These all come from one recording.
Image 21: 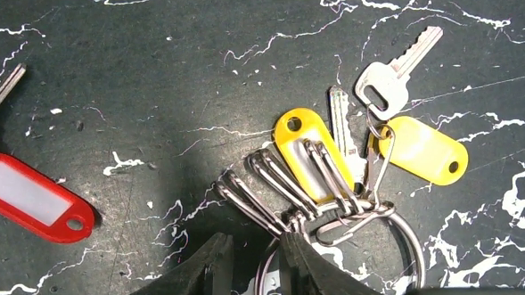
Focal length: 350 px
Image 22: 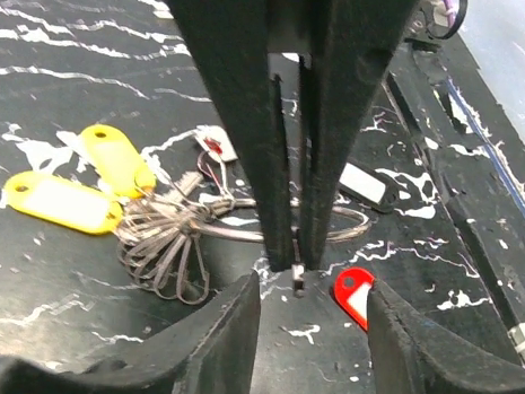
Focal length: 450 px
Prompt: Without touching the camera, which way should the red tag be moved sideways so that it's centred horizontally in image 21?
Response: Right.

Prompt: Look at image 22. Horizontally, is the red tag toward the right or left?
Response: Right.

